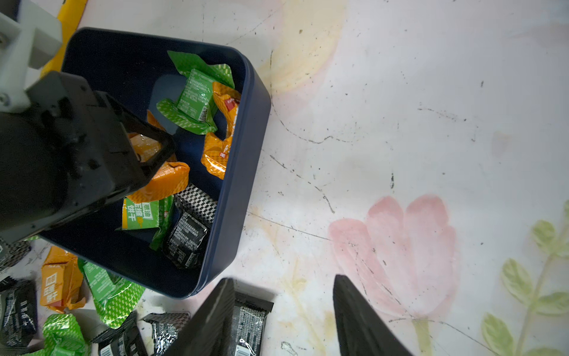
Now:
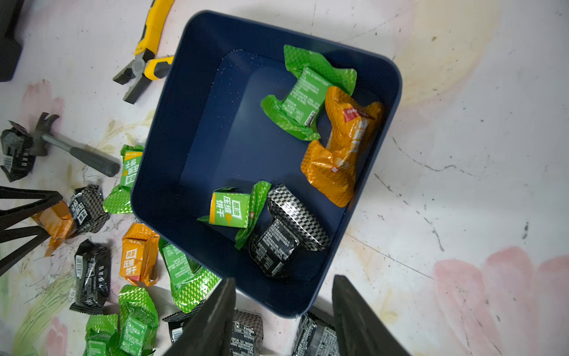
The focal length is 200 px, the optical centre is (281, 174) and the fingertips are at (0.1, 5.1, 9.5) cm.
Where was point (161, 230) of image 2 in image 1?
[75, 247]
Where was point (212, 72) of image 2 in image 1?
[120, 86]
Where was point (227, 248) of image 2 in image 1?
[146, 251]
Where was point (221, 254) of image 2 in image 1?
[141, 259]
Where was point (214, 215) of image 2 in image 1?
[126, 220]
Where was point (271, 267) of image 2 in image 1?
[184, 260]
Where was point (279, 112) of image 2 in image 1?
[178, 112]
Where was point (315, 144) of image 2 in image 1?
[208, 135]
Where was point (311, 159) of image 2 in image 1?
[206, 150]
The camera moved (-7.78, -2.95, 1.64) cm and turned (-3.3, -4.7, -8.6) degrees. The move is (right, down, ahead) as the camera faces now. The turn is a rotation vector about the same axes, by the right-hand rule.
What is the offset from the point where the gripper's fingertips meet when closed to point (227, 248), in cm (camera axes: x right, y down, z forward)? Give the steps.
Match in image 1: (146, 251)
Lens distortion: small
Corrected for the turn = (146, 251) rotated by (3.3, 4.7, 8.6) degrees = (162, 216)
Parallax in x = 162 − 227 = -65 px
Pixels from centre = 162 − 281 = -119 px
Depth = (focal length × move right − pixels from centre × move ahead) ÷ parallax = (200 × (-7.78) − (-119) × 1.64) ÷ (-65) = (-1556 − (-195.16)) ÷ (-65) = -1360.84 ÷ (-65) = 20.9 cm
Right of the camera ≈ -5.7 cm
Down from the camera ≈ 7.2 cm
From the fingertips = (right, down, depth) − fingertips = (-5.7, 7.2, 20.9) − (0.1, 5.1, 9.5) = (-5.8, 2.1, 11.4) cm
Is that point where the fingertips would close? no
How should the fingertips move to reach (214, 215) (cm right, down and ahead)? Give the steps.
Match in image 1: (126, 220)
Lens distortion: small
Corrected for the turn = (126, 220) rotated by (3.3, 4.7, 8.6) degrees = (148, 185)
Parallax in x = 148 − 214 = -66 px
Pixels from centre = 148 − 281 = -133 px
Depth = (focal length × move right − pixels from centre × move ahead) ÷ parallax = (200 × (-7.78) − (-133) × 1.64) ÷ (-66) = (-1556 − (-218.12)) ÷ (-66) = -1337.88 ÷ (-66) = 20.3 cm
Right of the camera ≈ -6.8 cm
Down from the camera ≈ 3.9 cm
From the fingertips = (right, down, depth) − fingertips = (-6.8, 3.9, 20.3) − (0.1, 5.1, 9.5) = (-6.9, -1.2, 10.8) cm
Is that point where the fingertips would close? no
